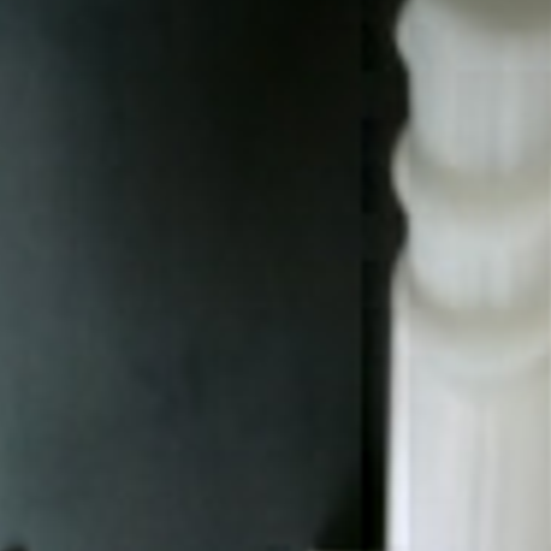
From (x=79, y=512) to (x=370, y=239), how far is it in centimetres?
3.3

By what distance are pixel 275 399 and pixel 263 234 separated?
0.033ft

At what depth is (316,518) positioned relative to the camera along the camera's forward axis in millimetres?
93

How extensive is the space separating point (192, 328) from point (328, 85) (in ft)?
0.064

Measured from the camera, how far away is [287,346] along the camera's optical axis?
88 mm

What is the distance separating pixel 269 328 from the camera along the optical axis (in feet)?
0.287

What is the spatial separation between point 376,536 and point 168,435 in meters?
0.021

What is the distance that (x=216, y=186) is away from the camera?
8.4cm

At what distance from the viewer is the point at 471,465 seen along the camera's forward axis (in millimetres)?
67

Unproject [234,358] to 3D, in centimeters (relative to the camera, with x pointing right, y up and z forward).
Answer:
(-0.4, -0.4, 8.9)

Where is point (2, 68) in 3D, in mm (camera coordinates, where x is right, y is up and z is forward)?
(-23, 10, 82)

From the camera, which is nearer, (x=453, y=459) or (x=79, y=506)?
(x=453, y=459)

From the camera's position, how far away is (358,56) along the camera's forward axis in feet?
0.254

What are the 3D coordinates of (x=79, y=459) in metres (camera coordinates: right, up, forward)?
(-0.019, -0.010, 0.093)

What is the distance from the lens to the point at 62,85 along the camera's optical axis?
0.082 metres

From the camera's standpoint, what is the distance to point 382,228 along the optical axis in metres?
0.082

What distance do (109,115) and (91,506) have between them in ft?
0.079

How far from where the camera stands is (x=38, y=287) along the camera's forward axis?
0.088 metres

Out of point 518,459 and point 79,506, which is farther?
point 79,506

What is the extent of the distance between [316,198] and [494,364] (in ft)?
0.074
